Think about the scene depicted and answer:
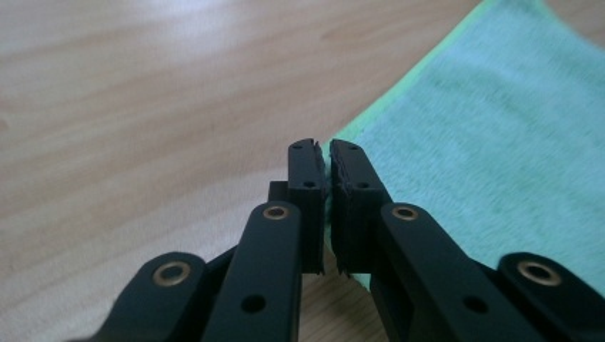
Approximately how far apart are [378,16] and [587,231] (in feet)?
0.510

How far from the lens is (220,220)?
11.9cm

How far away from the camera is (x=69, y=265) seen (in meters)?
0.104

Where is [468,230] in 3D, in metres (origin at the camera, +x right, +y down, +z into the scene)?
(0.065, 0.023, 0.122)

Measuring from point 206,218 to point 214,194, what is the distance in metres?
0.010

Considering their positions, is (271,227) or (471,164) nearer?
(271,227)

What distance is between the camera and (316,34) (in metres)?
0.175

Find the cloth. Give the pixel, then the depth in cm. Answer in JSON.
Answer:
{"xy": [487, 143], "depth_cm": 15.6}

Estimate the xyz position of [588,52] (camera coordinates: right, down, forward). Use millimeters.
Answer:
(190, -80, 205)

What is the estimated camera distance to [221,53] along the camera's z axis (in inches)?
6.22

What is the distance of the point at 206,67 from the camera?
152 mm

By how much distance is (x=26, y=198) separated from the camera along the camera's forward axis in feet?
0.366

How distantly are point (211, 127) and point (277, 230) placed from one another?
82 mm

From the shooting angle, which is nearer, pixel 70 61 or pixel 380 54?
pixel 70 61

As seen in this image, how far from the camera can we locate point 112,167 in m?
0.122

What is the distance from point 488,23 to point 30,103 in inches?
10.20

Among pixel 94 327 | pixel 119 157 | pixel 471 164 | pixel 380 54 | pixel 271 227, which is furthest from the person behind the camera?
pixel 380 54

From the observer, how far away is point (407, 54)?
0.589ft
